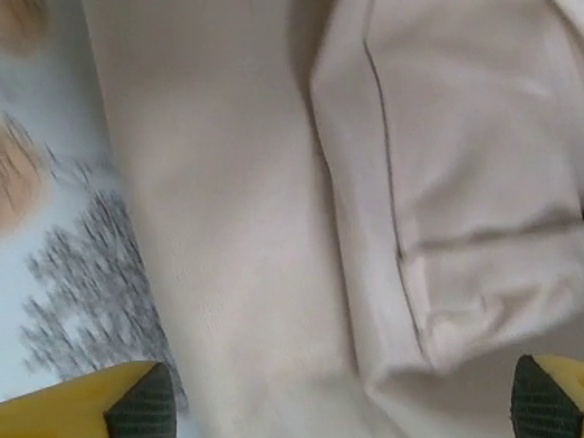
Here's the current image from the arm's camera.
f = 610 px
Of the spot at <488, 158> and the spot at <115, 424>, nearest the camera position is the spot at <115, 424>.
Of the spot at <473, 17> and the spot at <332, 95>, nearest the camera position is the spot at <332, 95>.
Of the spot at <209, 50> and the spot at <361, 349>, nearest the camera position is the spot at <209, 50>.
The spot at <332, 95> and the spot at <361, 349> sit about 6.4 cm from each other.
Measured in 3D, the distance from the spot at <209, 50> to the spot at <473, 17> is 7.9 cm.
